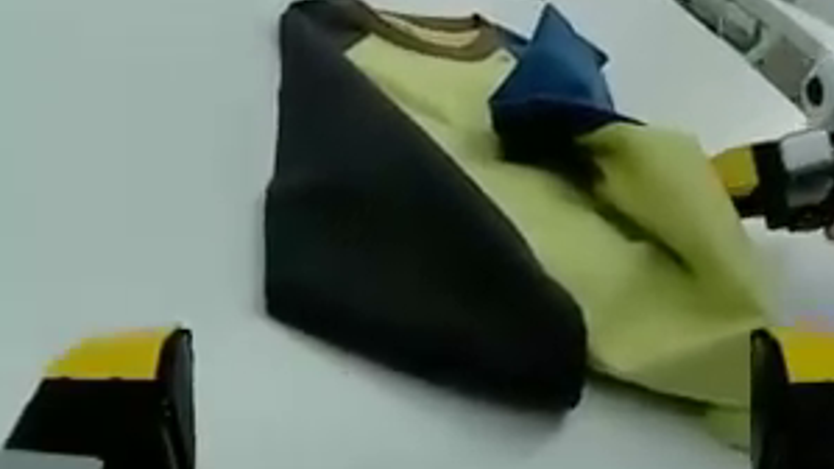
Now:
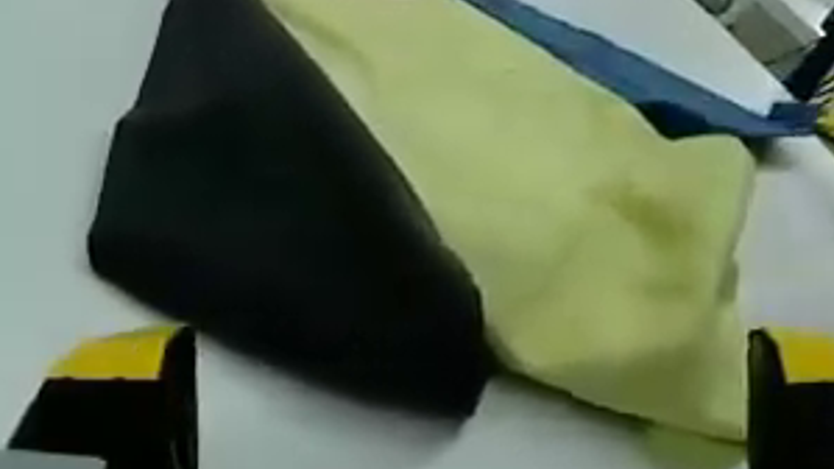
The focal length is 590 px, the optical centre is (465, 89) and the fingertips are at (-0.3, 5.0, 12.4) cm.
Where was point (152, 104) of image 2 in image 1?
[289, 174]
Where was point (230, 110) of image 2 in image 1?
[354, 172]
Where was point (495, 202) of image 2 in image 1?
[579, 234]
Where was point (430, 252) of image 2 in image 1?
[540, 279]
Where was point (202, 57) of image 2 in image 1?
[324, 129]
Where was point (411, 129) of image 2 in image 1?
[502, 178]
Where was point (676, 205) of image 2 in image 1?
[719, 223]
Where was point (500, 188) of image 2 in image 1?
[581, 221]
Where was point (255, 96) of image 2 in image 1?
[373, 159]
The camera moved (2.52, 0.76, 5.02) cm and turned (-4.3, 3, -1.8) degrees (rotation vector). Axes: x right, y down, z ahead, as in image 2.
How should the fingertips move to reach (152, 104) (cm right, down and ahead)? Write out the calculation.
In image 1: (289, 174)
Lens distortion: too large to triangulate
Depth ≈ 19.8 cm
Right of the camera ≈ -11.7 cm
Down from the camera ≈ 0.6 cm
From the fingertips = (right, down, depth) - fingertips = (-11.7, 0.6, 19.8) - (-0.3, 5.0, 12.4) = (-11.4, -4.4, 7.4) cm
Would closing now pinch that exact spot? no
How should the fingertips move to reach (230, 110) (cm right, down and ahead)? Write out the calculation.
In image 1: (354, 172)
Lens distortion: too large to triangulate
Depth ≈ 19.7 cm
Right of the camera ≈ -8.3 cm
Down from the camera ≈ 0.7 cm
From the fingertips = (right, down, depth) - fingertips = (-8.3, 0.7, 19.7) - (-0.3, 5.0, 12.4) = (-8.0, -4.3, 7.3) cm
Would closing now pinch that exact spot? no
